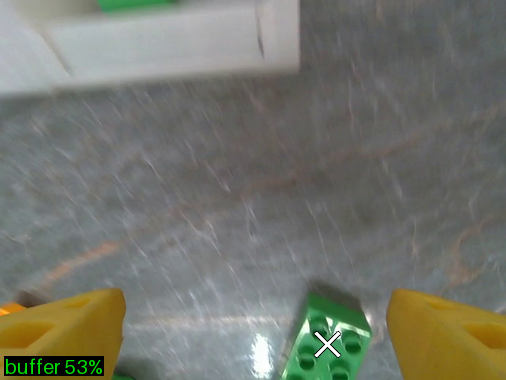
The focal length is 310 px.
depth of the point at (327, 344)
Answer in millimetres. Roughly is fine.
146 millimetres
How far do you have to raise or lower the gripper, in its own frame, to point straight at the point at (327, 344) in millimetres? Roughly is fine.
Down 58 millimetres
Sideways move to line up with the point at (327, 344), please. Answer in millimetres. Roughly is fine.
Right 34 millimetres
